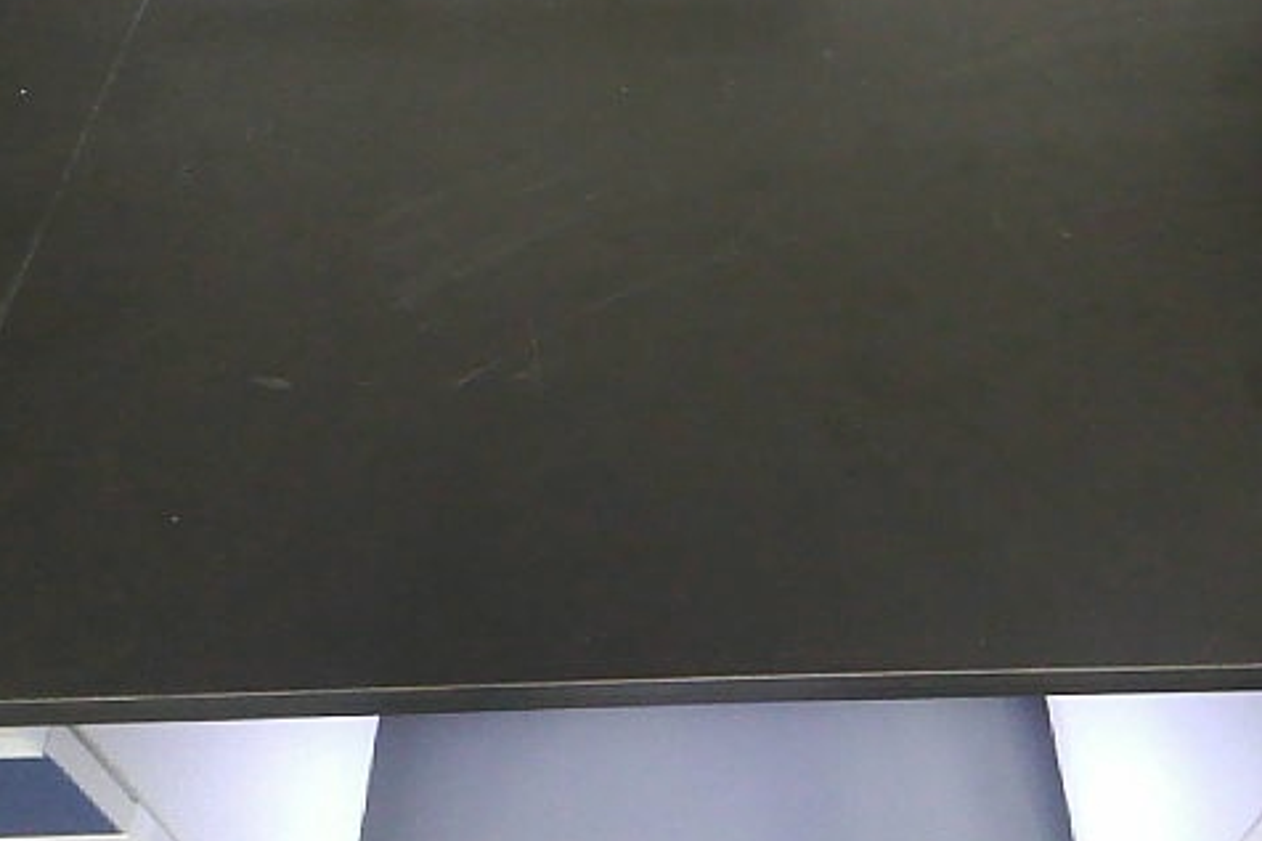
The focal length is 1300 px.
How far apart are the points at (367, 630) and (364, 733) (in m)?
0.69
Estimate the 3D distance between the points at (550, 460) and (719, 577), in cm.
10.7
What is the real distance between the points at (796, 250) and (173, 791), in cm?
49.1
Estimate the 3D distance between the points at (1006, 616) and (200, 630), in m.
0.36
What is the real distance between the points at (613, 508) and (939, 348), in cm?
19.2
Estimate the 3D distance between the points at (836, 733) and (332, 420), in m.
0.85
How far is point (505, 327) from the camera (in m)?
0.69
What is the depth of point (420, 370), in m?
0.67
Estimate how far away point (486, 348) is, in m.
0.68
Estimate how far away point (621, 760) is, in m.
1.34
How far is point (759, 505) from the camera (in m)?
0.62
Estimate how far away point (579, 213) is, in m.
0.76
